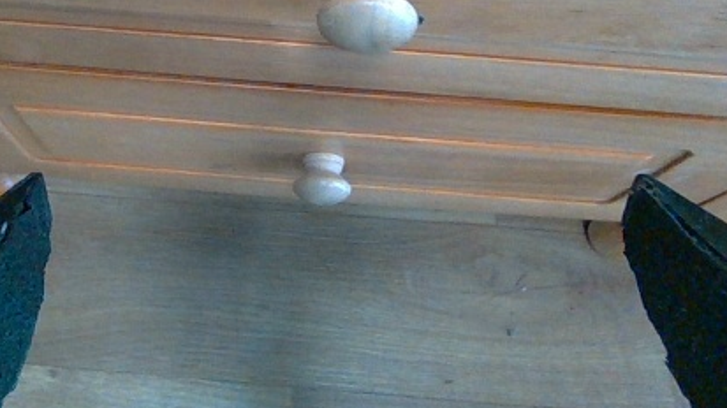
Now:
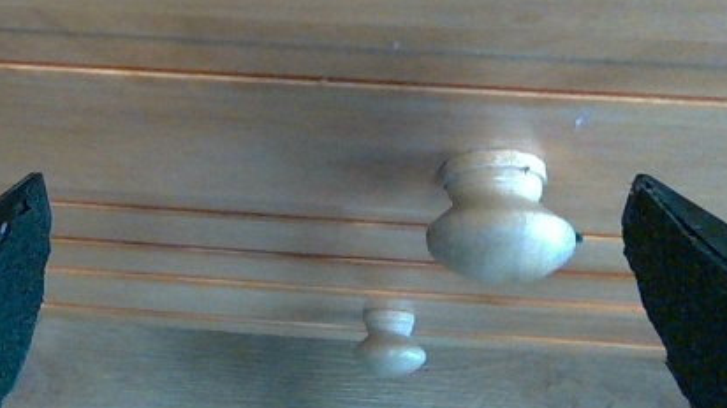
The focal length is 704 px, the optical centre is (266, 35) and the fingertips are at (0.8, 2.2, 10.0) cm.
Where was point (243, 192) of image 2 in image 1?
[197, 7]
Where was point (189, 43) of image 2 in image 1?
out of view
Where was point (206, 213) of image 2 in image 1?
[175, 30]
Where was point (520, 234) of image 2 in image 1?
[373, 5]
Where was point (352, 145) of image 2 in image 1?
out of view
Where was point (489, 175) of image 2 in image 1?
out of view
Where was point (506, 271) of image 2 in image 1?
[367, 36]
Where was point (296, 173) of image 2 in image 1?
out of view
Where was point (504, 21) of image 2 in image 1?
out of view
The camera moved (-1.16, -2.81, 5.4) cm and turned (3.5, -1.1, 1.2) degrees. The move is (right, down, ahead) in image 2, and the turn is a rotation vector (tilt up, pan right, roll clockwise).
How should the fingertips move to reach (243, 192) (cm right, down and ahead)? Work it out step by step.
Match in image 1: (197, 7)
Lens distortion: small
Corrected for the turn = (197, 7) rotated by (-3.5, 1.1, -1.2) degrees = (211, 51)
Disparity in y = 51 - 192 = -141 px
Pixels from centre = 51 - 35 = 16 px
Depth = (focal length · move down - pixels from centre · move ahead) / disparity = (704 · (-2.81) - 16 · 5.4) / (-141) = (-1978.24 - 86.4) / (-141) = -2064.64 / (-141) = 14.6 cm
Right of the camera = (x - centre x) · depth / focal length = (243 - 266) · 14.6 / 704 = -0.5 cm
Down from the camera = (y - centre y) · depth / focal length = (192 - 35) · 14.6 / 704 = 3.3 cm
Offset = (right, down, depth) - fingertips = (-0.5, 3.3, 14.6) - (0.8, 2.2, 10.0) = (-1.3, 1.1, 4.6) cm
Between the fingers? no
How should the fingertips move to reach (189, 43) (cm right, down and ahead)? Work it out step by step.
Match in image 1: out of view, so can't triangulate
Estimated depth ≈ 9.5 cm
Right of the camera = (x - centre x) · depth / focal length = (189 - 266) · 9.5 / 704 = -1.0 cm
Down from the camera = (y - centre y) · depth / focal length = (43 - 35) · 9.5 / 704 = 0.1 cm
Offset = (right, down, depth) - fingertips = (-1.0, 0.1, 9.5) - (0.8, 2.2, 10.0) = (-1.8, -2.1, -0.5) cm
Between the fingers? no
